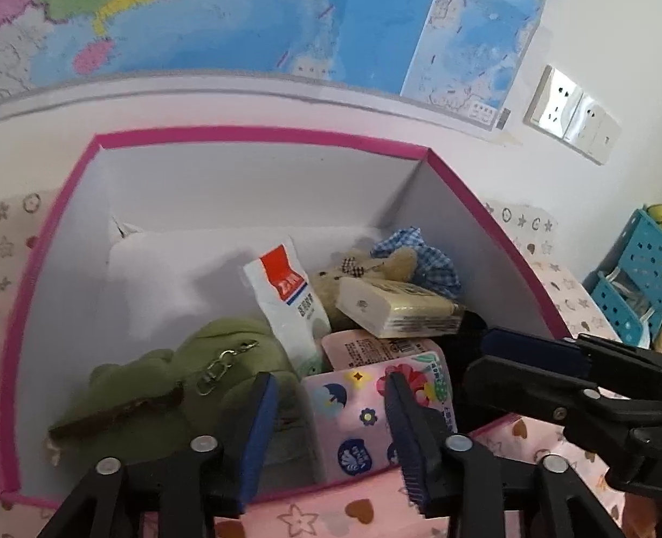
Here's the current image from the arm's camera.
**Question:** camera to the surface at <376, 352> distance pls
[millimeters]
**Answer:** The depth is 184 millimeters.

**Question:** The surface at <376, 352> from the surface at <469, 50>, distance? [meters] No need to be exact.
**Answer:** Around 0.30 meters, point to point.

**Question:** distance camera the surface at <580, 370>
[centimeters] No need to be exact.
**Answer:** About 12 centimeters from the camera.

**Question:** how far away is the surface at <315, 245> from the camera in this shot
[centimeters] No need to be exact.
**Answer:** The depth is 31 centimeters.

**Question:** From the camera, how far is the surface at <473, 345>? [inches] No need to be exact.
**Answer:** Estimated at 8 inches.

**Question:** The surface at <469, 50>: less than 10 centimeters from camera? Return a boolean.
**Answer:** false

